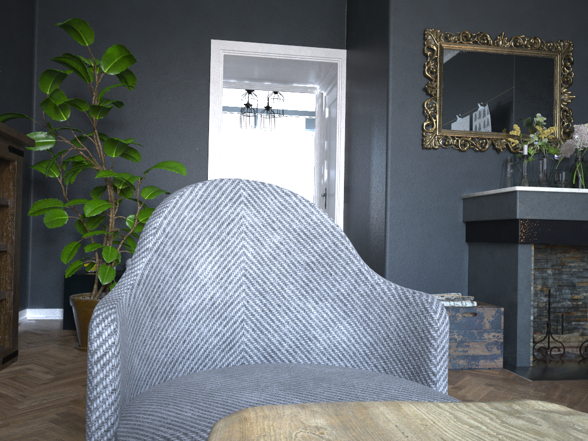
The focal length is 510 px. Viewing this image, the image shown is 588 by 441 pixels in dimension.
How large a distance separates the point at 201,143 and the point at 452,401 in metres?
3.59

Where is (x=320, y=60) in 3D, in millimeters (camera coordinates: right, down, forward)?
(222, -1427, 4324)

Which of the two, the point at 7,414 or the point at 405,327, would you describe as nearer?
the point at 405,327

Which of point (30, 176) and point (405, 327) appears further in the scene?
point (30, 176)

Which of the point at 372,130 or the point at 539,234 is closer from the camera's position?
the point at 539,234

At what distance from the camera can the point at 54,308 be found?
13.1 ft

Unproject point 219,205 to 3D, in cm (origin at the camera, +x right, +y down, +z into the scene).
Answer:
(-16, -5, 111)

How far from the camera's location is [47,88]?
2996 millimetres

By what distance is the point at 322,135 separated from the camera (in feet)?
17.2

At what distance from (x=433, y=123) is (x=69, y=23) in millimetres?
2244

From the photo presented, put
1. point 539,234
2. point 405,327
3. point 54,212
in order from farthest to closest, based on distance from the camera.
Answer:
point 54,212 → point 539,234 → point 405,327

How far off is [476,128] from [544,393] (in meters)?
1.72

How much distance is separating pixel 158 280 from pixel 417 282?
2.53 meters

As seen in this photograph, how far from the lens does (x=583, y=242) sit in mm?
2778

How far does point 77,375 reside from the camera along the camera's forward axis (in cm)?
242

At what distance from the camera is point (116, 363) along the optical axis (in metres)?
0.73

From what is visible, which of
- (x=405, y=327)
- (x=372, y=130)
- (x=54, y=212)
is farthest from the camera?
(x=372, y=130)

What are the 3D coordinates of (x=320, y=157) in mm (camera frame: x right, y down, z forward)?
(275, -731, 5243)

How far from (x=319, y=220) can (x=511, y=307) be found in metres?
2.07

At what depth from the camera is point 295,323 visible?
1127mm

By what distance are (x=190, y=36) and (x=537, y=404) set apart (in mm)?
4254

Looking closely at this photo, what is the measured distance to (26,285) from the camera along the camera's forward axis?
3.94 metres

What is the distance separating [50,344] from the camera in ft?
10.1
